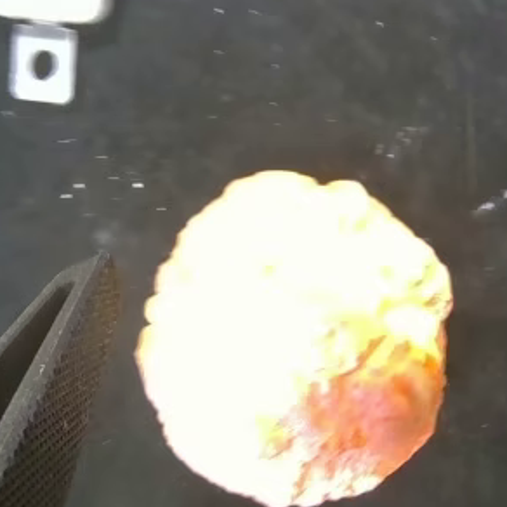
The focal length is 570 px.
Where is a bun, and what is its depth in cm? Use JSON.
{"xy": [297, 335], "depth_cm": 11.1}
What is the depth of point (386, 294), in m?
0.118
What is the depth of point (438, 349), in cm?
12.2
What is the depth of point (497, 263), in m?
0.147
